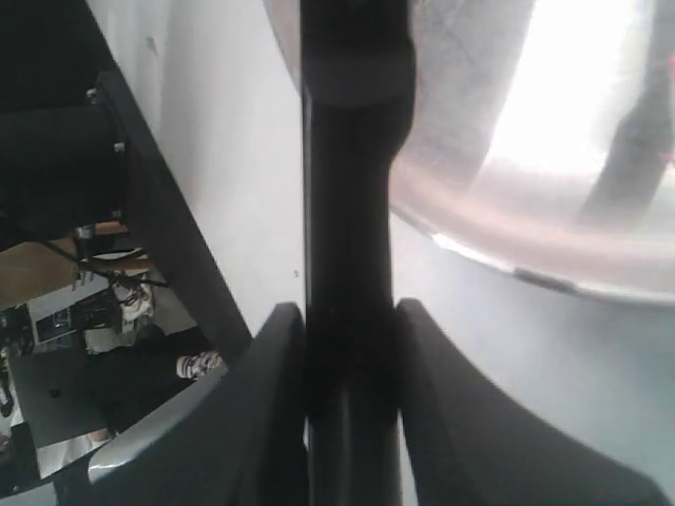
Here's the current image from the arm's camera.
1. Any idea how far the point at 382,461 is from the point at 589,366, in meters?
I'd say 0.059 m.
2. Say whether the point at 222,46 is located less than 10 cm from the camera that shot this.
Nope.
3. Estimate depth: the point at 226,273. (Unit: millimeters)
About 308 mm.
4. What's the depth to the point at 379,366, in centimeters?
Somewhere near 10.5 cm.
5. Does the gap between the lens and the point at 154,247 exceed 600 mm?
Nope.
